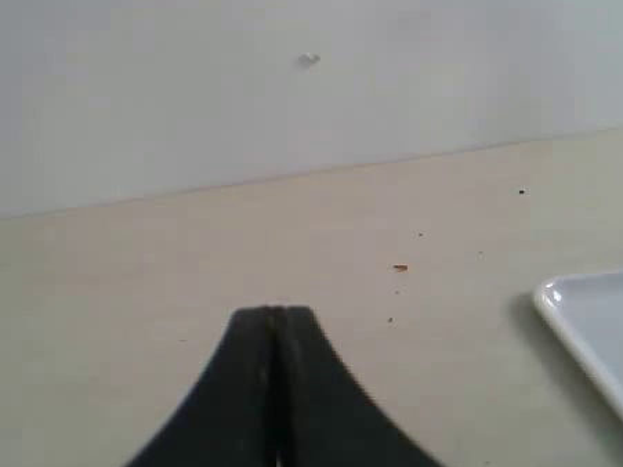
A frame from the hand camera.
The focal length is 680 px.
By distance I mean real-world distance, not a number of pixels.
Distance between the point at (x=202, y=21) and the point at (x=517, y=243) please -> around 0.332m
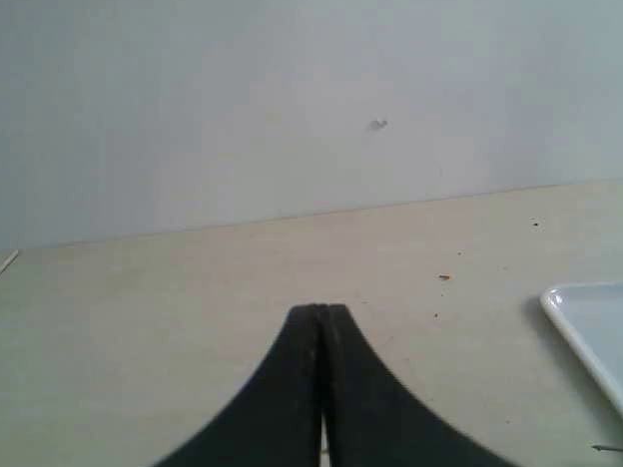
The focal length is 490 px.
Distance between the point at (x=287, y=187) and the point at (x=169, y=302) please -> around 0.229m
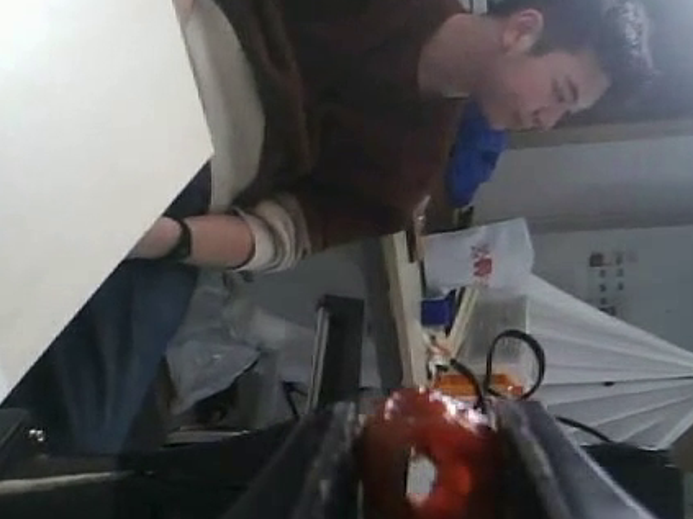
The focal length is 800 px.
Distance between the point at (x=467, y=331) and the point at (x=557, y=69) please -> around 1.288m
